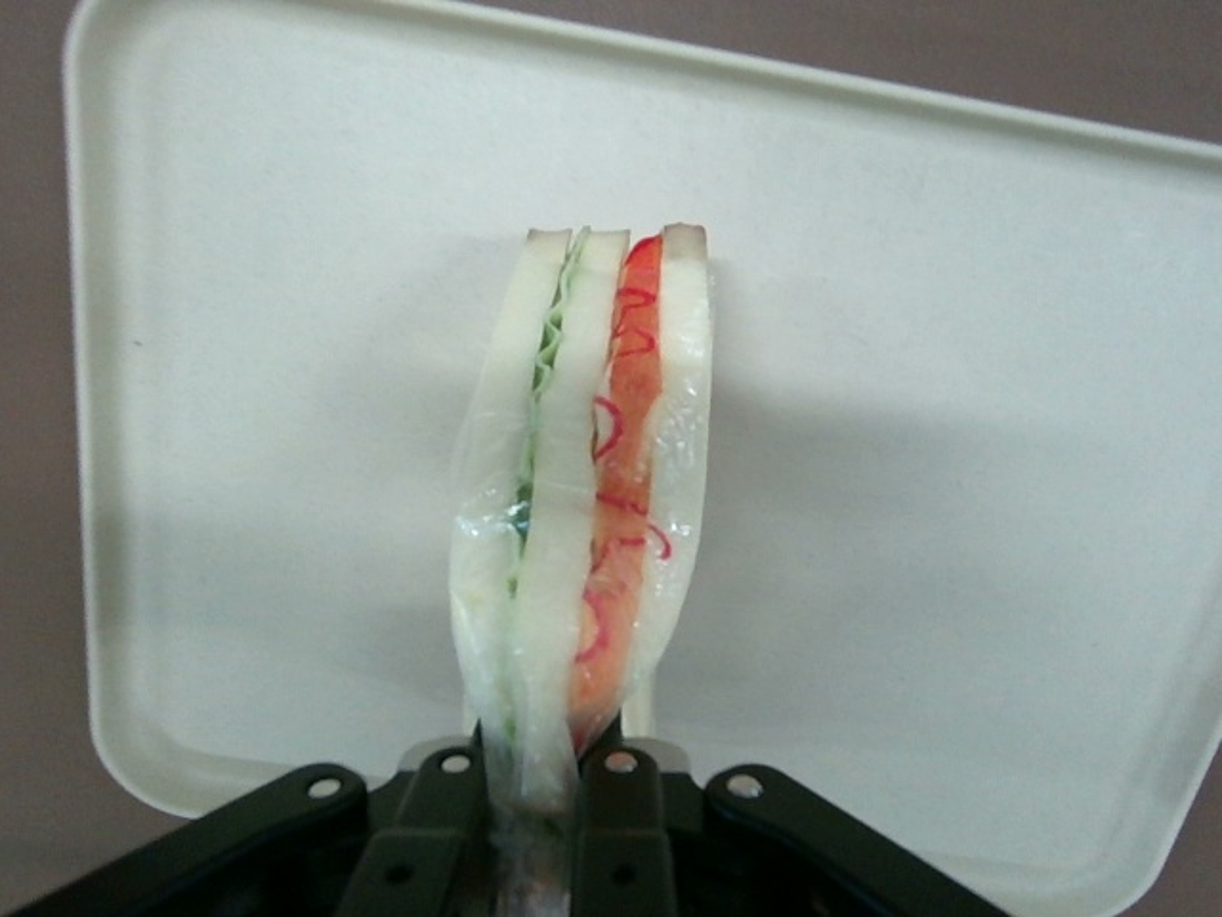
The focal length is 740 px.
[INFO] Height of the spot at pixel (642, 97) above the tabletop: 0.000m
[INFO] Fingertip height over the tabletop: 0.083m
